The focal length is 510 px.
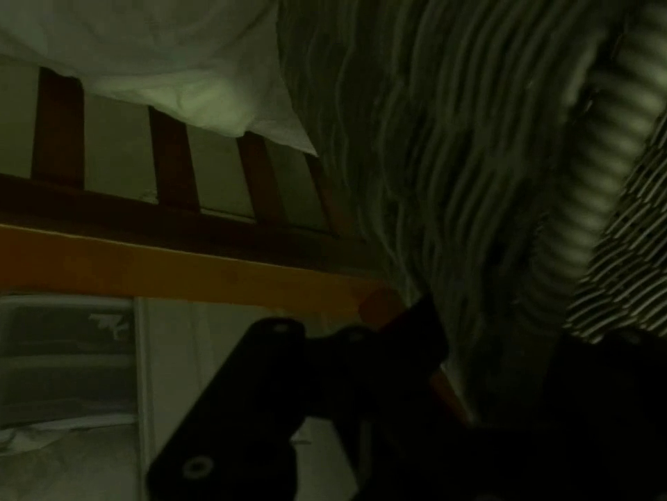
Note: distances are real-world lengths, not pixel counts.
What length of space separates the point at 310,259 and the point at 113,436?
0.995 metres

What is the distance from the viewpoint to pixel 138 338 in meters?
1.224

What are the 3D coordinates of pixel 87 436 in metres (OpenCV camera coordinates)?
(-0.572, 0.435, 1.220)

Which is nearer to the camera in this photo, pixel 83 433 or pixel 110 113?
pixel 110 113

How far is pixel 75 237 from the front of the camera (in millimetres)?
371

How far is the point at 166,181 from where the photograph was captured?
1.588 feet

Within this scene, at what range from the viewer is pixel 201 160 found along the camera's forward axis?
1.724ft

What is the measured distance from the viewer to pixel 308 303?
0.515 metres

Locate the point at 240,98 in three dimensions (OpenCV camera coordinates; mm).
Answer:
(-79, -130, 442)

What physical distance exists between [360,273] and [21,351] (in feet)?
3.822

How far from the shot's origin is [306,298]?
20.06 inches

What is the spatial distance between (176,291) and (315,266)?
0.420 ft

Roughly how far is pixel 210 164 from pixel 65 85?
0.147m

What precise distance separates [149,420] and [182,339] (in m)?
0.213

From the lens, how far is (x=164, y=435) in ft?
3.526

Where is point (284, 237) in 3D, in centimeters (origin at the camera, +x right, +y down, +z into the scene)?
(-4.7, -1.2, 49.8)

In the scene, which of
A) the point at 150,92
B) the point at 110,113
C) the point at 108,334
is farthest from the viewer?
the point at 108,334

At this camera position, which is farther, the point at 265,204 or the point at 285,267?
the point at 265,204

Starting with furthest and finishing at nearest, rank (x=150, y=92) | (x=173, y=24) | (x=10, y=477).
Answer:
(x=10, y=477), (x=150, y=92), (x=173, y=24)

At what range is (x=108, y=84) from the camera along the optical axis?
1.347 feet

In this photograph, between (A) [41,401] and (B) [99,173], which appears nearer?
(B) [99,173]

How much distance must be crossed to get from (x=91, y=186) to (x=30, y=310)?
116.2 cm

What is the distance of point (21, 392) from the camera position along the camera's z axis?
1.245m
